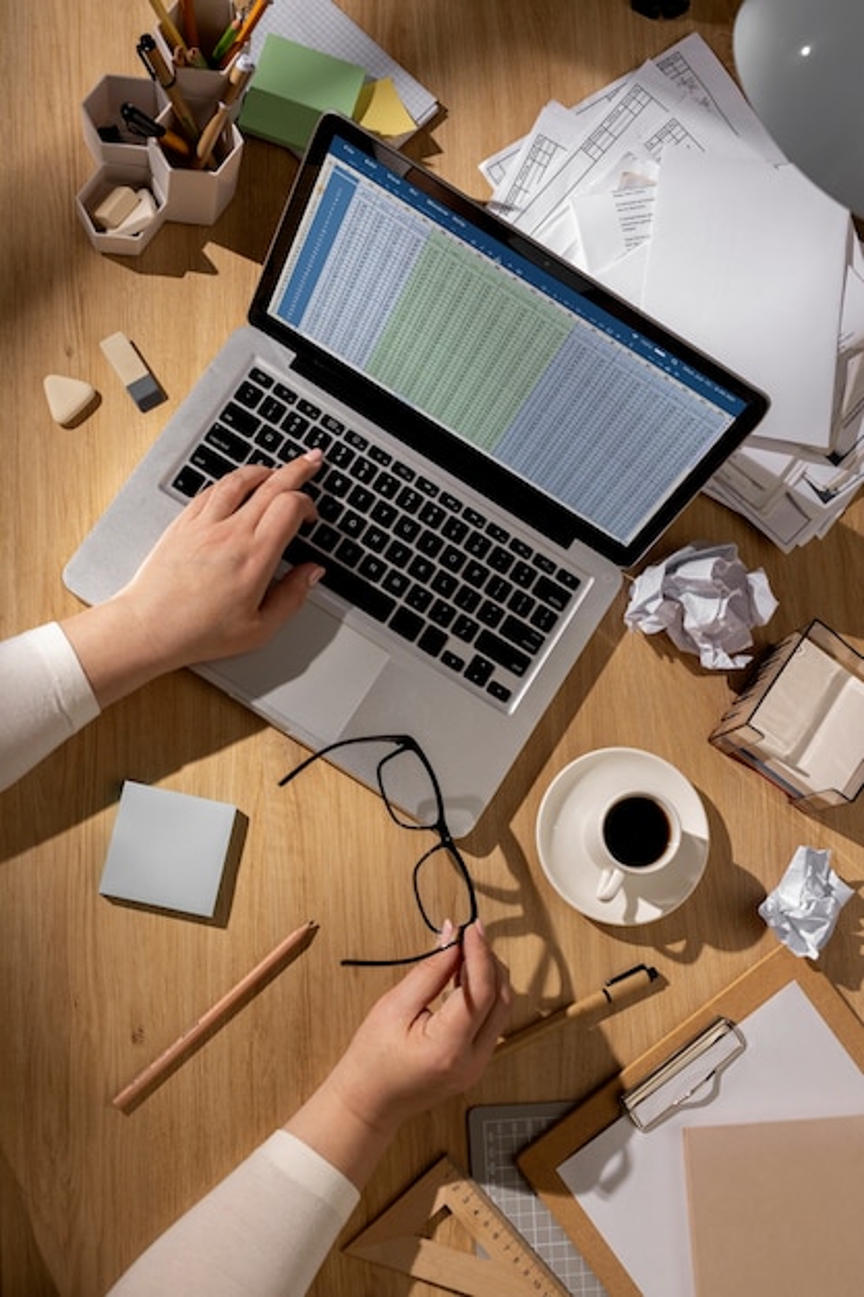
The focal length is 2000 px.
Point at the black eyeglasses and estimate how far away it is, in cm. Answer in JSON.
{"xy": [429, 819], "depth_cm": 133.3}
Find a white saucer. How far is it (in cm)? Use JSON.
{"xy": [574, 850], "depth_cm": 134.2}
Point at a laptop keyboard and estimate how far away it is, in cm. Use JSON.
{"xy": [394, 537], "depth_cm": 134.2}
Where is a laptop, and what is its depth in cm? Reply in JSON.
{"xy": [432, 463], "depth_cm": 135.2}
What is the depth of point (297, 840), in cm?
133.3
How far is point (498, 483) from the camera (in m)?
1.343
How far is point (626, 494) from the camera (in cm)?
131.9
